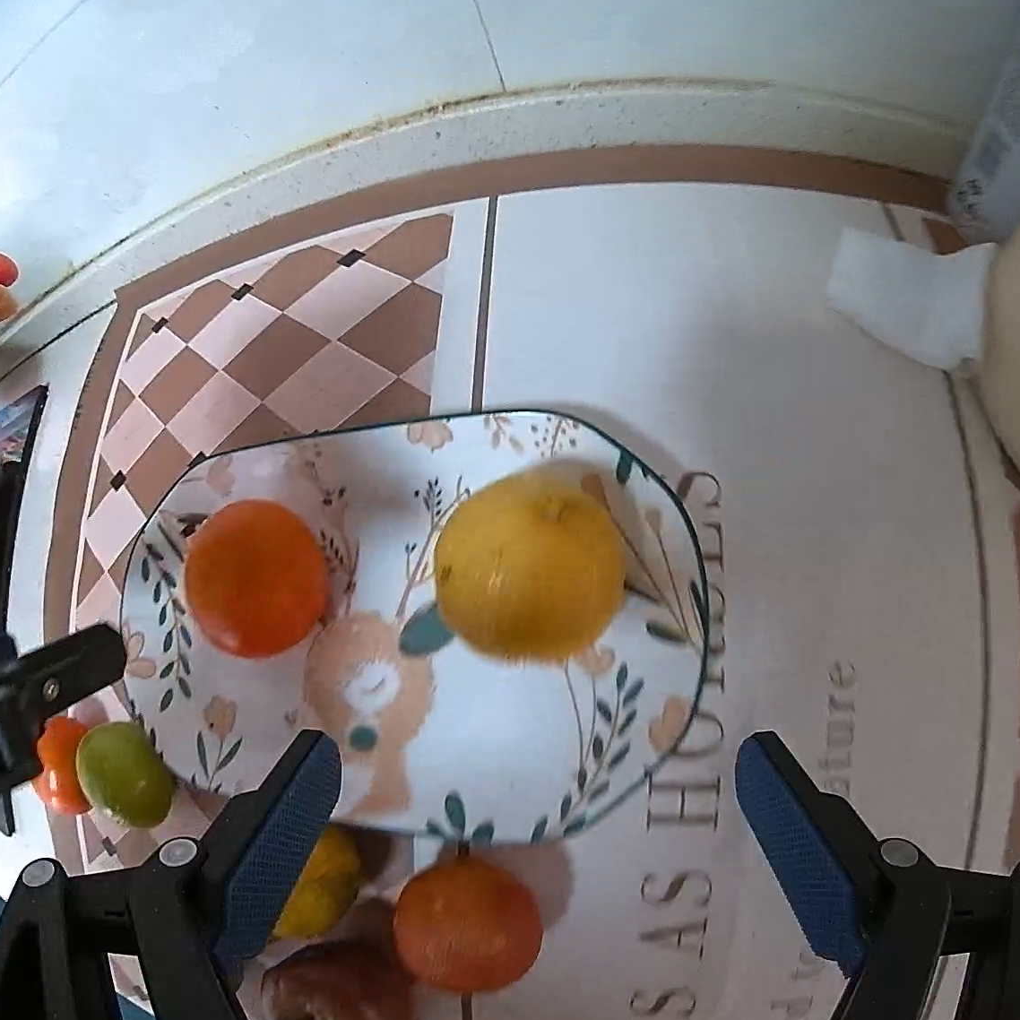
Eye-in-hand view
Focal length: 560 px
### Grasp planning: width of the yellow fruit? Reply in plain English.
Edge to edge, the yellow fruit spans 5.7 centimetres.

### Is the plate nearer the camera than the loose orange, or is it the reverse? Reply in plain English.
In the depth comparison of the plate and the loose orange, the closer one is the loose orange.

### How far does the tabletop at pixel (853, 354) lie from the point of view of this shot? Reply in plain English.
Judging by eye, the tabletop is 20.7 centimetres from the camera.

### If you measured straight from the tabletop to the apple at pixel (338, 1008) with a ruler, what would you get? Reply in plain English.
The tabletop and the apple sit about 35.6 centimetres from each other.

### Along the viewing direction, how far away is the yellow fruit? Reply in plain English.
The distance from the camera to the yellow fruit is 15.7 centimetres.

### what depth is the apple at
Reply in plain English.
The camera is separated from the apple by 16.2 centimetres.

